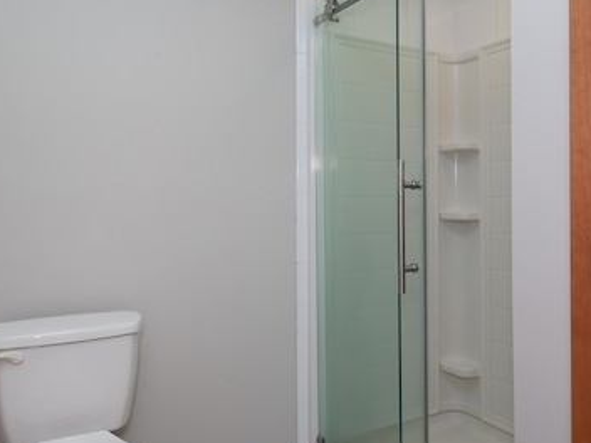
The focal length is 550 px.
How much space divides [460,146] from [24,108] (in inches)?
79.4

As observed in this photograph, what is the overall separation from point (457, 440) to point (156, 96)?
215 cm

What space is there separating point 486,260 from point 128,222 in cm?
177

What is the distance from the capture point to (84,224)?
78.4 inches

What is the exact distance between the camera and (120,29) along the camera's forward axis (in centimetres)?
202

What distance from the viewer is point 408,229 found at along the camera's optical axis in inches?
78.6

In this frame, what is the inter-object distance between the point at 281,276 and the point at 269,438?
2.32ft

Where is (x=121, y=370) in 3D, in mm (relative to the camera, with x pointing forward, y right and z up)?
(1857, -582, -496)

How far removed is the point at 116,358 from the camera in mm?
1847

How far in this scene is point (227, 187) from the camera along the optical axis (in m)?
2.26

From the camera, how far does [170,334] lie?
217 centimetres

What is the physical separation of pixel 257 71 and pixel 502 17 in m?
1.25

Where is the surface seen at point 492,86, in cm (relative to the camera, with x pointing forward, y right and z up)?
(270, 99, 68)

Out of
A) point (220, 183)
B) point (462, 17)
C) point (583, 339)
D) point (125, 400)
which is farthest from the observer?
point (462, 17)

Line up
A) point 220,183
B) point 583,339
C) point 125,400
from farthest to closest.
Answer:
1. point 220,183
2. point 125,400
3. point 583,339

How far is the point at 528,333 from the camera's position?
4.38ft

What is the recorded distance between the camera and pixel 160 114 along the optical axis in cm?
211

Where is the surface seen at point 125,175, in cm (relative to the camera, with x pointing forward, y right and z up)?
(205, -64, 18)

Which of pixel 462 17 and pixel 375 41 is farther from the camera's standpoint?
pixel 462 17

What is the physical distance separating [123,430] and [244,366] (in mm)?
527

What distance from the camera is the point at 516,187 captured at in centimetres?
135

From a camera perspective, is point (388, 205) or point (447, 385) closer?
point (388, 205)

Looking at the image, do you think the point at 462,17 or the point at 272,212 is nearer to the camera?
the point at 272,212
